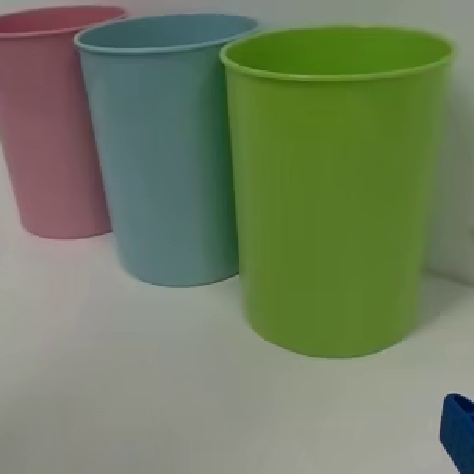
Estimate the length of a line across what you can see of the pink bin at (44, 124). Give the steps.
Actual span ≈ 26.8 cm
Opposite edges: (46, 8), (46, 238)
Span in the image = 238 - 8 = 230 px
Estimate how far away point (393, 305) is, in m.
0.469
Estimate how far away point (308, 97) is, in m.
0.380
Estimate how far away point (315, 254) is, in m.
0.440
